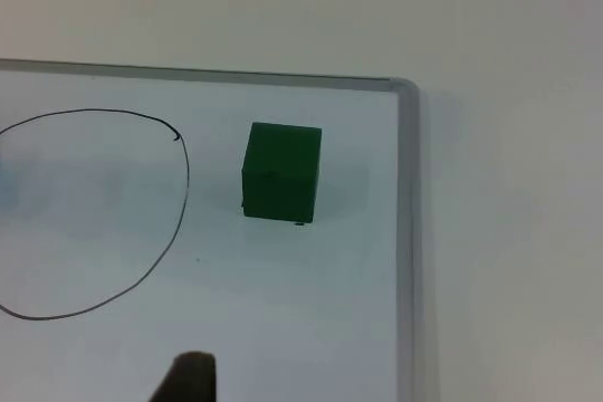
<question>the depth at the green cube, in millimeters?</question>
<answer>449 mm</answer>
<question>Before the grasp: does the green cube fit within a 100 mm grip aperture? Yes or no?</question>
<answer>yes</answer>
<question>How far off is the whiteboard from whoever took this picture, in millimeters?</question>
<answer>434 mm</answer>
